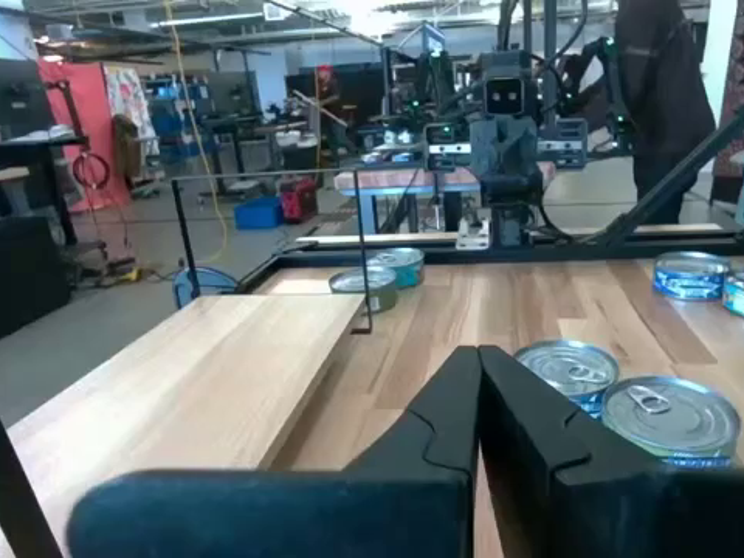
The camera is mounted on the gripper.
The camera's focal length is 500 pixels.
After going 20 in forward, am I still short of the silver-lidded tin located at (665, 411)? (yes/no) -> No.
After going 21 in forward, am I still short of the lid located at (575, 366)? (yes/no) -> No.
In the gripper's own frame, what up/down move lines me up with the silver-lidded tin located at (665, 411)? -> Go 14.3 cm down.
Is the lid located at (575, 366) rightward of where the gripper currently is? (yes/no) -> Yes.
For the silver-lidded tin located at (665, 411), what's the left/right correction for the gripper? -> That's 14.6 cm right.
